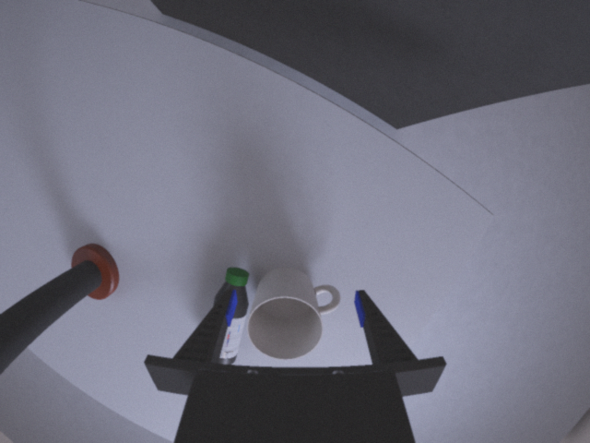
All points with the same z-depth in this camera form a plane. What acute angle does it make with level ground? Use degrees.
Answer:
Roughly 11°.
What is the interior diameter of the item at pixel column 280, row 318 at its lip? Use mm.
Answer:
Roughly 83 millimeters.
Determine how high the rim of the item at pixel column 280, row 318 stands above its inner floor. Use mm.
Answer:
Roughly 93 millimeters.
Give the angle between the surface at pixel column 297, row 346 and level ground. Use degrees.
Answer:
Roughly 89°.
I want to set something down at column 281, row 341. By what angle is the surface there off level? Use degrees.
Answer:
Roughly 89°.
